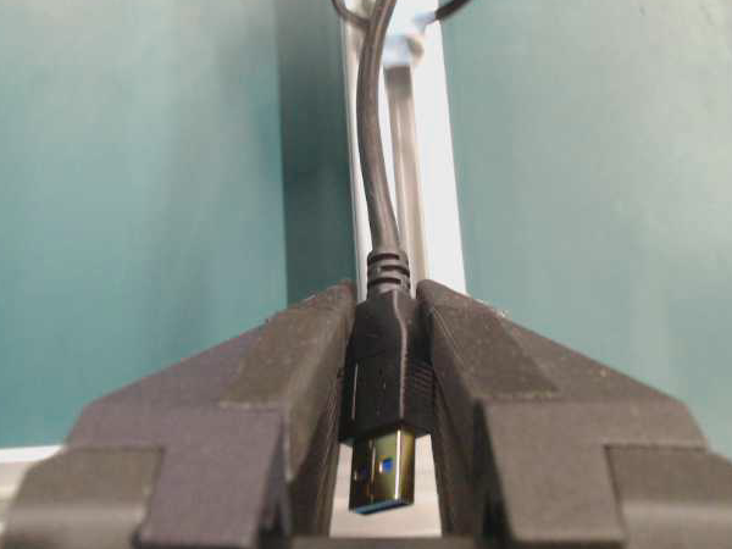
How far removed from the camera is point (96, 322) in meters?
0.235

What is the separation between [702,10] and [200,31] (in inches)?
7.09

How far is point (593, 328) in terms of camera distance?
247 millimetres

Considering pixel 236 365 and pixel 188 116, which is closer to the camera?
pixel 236 365

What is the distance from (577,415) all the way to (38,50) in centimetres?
23.7

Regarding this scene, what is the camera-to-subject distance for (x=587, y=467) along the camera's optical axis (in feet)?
0.233

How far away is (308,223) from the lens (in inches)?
9.75

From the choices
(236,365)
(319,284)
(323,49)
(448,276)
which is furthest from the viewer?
(323,49)

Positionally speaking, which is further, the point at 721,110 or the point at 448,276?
the point at 721,110

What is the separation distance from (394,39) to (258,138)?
0.055 metres

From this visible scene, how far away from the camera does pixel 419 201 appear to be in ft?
0.740

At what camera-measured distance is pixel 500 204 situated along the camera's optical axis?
0.256m

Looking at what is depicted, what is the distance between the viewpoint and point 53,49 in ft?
0.839

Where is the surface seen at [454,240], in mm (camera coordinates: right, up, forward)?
(25, 10, 223)

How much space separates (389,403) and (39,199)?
6.24 inches

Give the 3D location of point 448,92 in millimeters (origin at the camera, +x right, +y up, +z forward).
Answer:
(28, 62, 265)

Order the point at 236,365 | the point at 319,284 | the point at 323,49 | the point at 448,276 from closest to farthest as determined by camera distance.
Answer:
the point at 236,365
the point at 448,276
the point at 319,284
the point at 323,49

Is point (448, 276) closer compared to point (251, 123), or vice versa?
point (448, 276)

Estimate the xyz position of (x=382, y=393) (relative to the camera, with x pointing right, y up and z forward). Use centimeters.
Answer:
(0.3, -2.1, 13.7)

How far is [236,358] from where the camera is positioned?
0.324 feet

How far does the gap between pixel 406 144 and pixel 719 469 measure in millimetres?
171

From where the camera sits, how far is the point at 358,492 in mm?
133

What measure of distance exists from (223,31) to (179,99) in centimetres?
2.9
